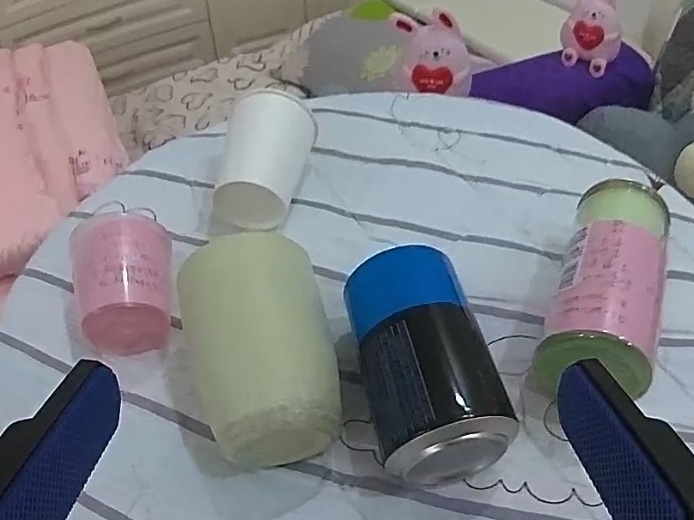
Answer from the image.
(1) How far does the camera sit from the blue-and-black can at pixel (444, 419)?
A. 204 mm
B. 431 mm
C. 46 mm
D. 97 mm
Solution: A
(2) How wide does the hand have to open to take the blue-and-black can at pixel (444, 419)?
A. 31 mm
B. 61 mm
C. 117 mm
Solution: B
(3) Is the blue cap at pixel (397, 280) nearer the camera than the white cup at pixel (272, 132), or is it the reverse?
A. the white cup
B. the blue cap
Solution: B
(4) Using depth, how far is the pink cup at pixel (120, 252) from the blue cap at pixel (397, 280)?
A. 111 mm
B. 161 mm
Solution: B
